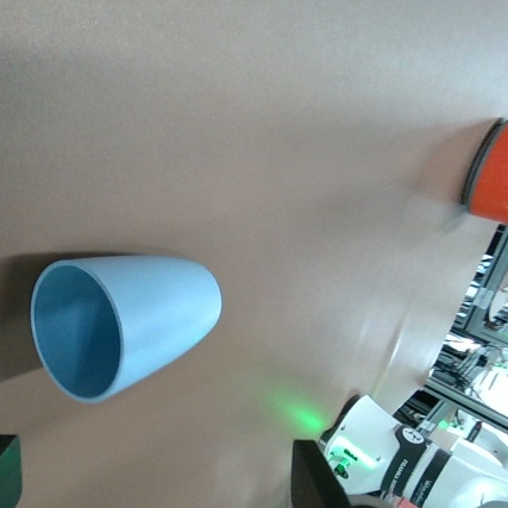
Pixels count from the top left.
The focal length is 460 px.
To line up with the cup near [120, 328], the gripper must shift left.
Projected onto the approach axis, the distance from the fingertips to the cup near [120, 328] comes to 0.067 m.
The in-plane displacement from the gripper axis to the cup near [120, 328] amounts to 0.022 m to the left and 0.038 m up.
